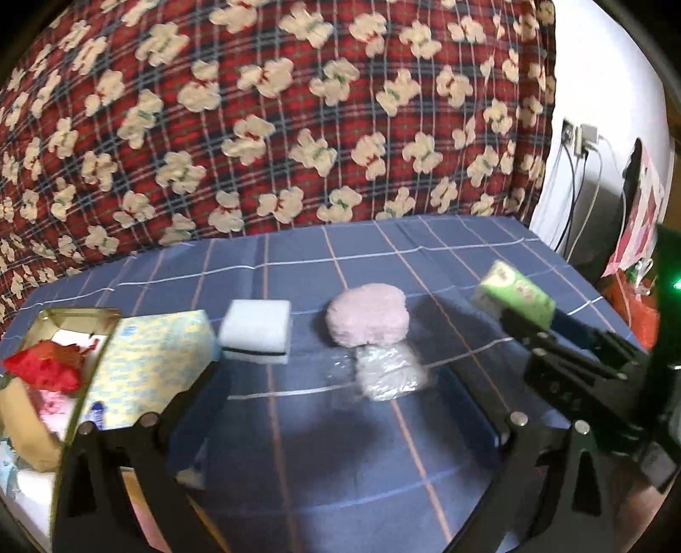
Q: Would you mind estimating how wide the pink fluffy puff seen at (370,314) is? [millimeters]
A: 68 mm.
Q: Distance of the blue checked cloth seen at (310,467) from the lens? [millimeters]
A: 143 mm.
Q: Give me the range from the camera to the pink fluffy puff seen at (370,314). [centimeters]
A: 20.3 cm.
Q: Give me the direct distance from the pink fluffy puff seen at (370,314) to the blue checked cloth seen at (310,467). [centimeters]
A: 12.3 cm.
